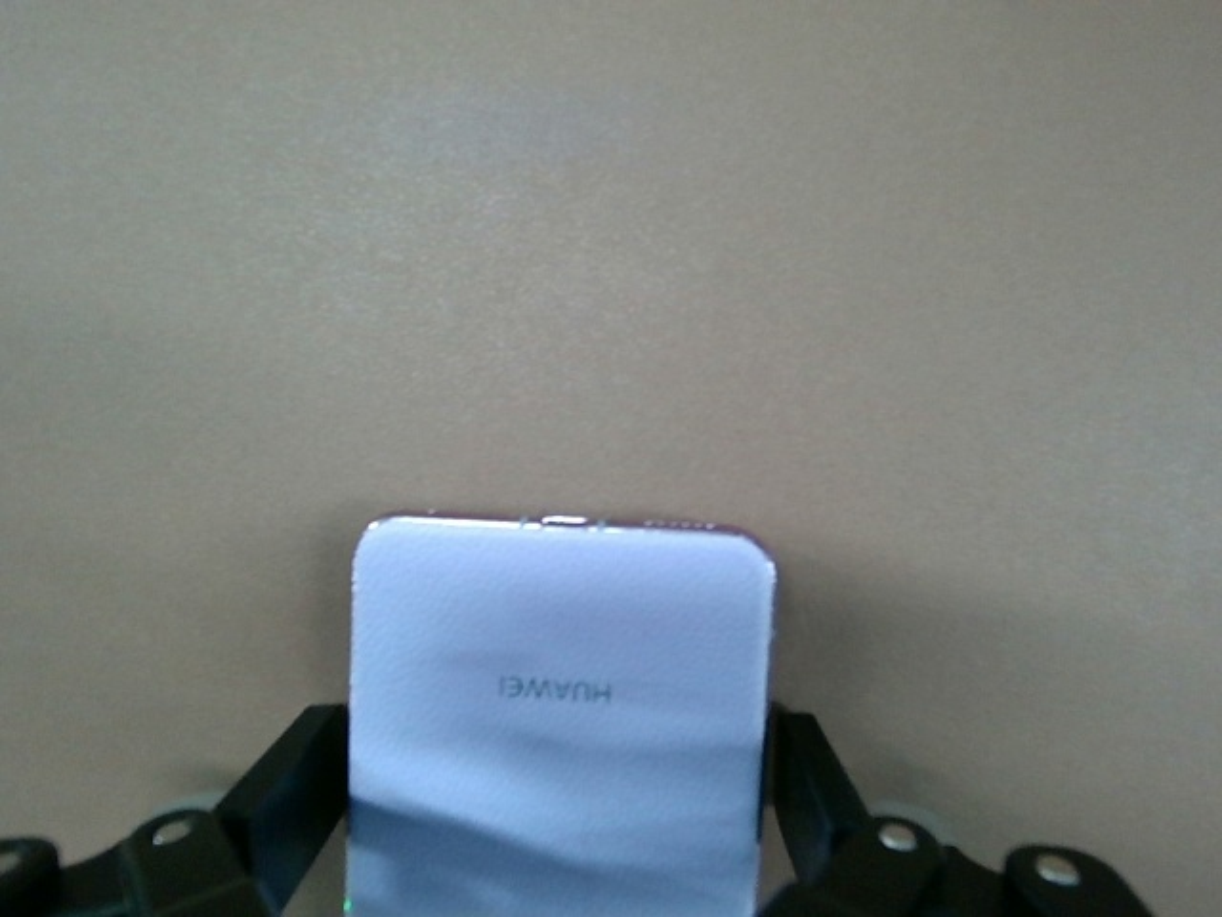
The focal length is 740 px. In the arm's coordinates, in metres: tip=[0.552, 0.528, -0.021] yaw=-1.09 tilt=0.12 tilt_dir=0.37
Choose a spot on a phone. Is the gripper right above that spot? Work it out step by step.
Phone: at (564, 709)
Spot straight below the gripper: (567, 730)
Gap right in the image ≈ 0.001 m
Gap up in the image ≈ 0.015 m
Image right, in the arm's axes = (cos(yaw), sin(yaw)) = (cos(-1.09), sin(-1.09)) = (0.462, -0.887)
Image up, in the arm's axes = (-sin(yaw), cos(yaw)) = (0.887, 0.462)
Move = gap right · image right + gap up · image up = 0.001 · (0.462, -0.887) + 0.015 · (0.887, 0.462) = (0.014, 0.006) m
Goal = tip + move = (0.552, 0.528) + (0.014, 0.006) = (0.566, 0.534) m
Length of the move = √(0.014² + 0.006²) = 0.015 m
Lined up (within 0.02 m)? 0.015 < 0.02, so yes
